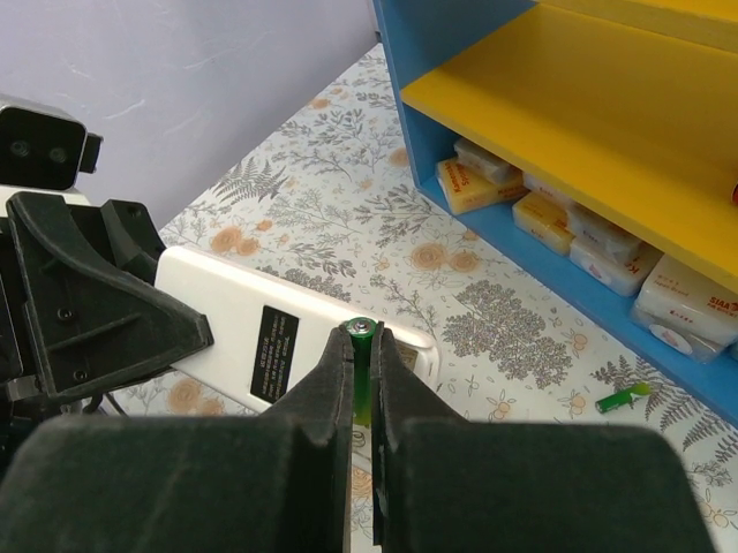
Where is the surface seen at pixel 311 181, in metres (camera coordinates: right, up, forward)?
(-0.081, 0.141, 0.639)

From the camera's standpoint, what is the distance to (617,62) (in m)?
0.398

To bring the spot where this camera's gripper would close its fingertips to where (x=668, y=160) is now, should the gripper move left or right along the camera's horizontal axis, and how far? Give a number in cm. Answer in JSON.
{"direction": "right", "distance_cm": 21.5}

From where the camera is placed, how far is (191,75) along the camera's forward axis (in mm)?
638

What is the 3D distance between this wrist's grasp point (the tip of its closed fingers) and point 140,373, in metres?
0.109

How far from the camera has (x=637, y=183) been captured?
0.316 metres

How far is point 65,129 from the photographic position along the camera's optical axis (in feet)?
0.794

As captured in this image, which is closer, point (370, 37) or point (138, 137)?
point (138, 137)

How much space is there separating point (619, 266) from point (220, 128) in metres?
0.595

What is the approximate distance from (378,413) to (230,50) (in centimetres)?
71.9

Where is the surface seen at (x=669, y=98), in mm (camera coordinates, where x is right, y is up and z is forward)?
(239, 146, 357)

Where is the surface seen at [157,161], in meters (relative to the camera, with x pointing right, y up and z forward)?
(-0.307, 0.173, 0.651)

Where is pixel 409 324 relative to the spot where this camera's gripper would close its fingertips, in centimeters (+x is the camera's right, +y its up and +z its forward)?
(4.2, -2.4, 31.2)

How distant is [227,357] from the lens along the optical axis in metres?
0.181

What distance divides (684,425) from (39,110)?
0.475 metres

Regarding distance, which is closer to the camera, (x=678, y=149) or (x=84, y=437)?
(x=84, y=437)

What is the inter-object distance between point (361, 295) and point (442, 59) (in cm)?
26.2

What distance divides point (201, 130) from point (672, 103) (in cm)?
60.2

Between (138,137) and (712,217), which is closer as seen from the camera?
(712,217)

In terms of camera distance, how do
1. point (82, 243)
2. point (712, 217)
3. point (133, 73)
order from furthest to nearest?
point (133, 73) > point (712, 217) > point (82, 243)

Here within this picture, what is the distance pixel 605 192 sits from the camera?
31.8 cm

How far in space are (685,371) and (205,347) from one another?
0.367 metres

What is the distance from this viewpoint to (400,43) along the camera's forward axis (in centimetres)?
42.8

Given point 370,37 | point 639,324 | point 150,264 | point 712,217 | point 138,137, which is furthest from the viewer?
point 370,37

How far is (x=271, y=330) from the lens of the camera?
0.170m

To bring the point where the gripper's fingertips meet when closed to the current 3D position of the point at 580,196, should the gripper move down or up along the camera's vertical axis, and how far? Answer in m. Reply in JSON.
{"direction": "up", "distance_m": 0.081}

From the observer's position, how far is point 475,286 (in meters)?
0.469
